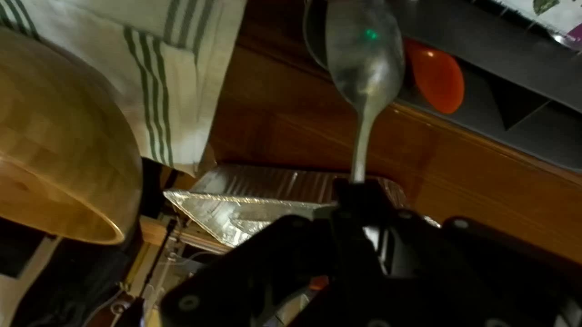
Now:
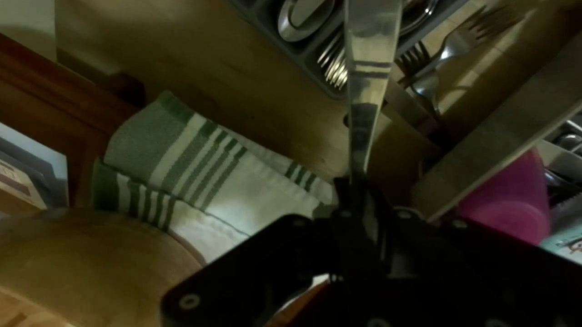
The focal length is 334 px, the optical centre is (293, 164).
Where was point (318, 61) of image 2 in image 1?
out of view
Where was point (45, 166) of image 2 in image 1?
out of view
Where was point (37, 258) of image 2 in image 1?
out of view
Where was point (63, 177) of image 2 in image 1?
out of view
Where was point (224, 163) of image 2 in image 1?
out of view
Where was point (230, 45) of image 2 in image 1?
out of view
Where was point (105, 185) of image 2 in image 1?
out of view
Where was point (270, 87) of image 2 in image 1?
out of view
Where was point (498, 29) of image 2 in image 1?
out of view
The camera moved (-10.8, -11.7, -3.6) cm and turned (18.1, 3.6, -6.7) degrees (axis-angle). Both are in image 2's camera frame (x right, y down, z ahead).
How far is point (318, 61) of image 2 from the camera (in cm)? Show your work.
Same point in image 1: out of view, so can't triangulate
Depth ≈ 32.6 cm
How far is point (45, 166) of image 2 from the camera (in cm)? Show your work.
Same point in image 1: out of view, so can't triangulate
Depth ≈ 34.7 cm
